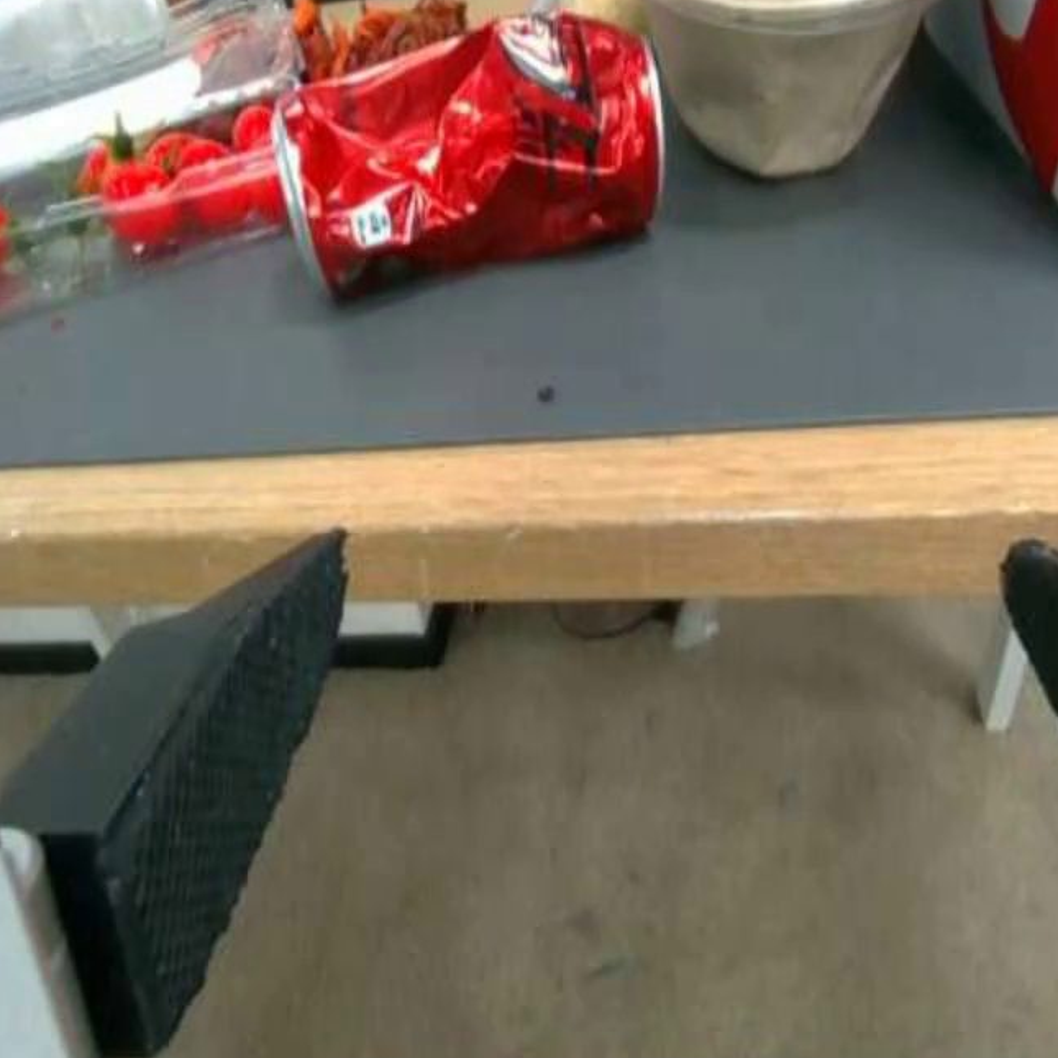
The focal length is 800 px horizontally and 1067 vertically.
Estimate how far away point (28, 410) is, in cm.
27.9
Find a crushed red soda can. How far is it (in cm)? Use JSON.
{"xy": [501, 145], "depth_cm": 28.6}
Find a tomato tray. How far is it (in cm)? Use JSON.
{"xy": [112, 169], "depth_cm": 34.4}
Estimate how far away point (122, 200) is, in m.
0.327
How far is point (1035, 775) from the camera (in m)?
1.037
